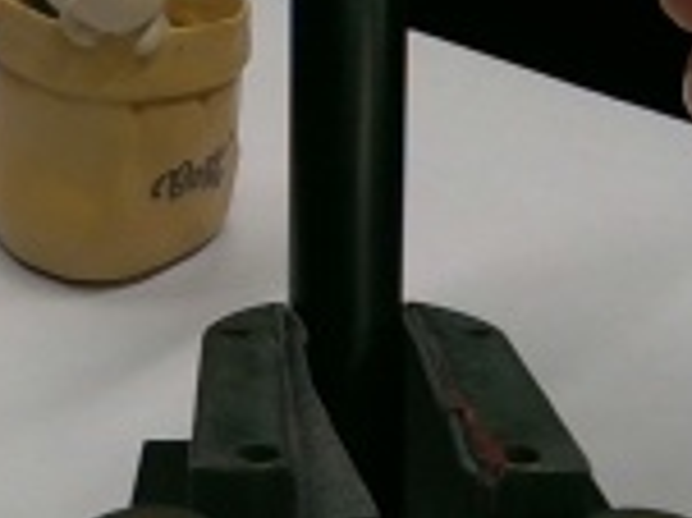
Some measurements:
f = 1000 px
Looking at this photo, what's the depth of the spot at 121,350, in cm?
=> 27.6 cm
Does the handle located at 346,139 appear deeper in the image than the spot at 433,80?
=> no
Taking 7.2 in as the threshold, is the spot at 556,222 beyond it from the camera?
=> yes
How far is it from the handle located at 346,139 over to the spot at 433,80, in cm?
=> 42.8 cm
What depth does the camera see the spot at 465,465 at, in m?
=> 0.073 m
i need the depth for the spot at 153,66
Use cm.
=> 27.3 cm
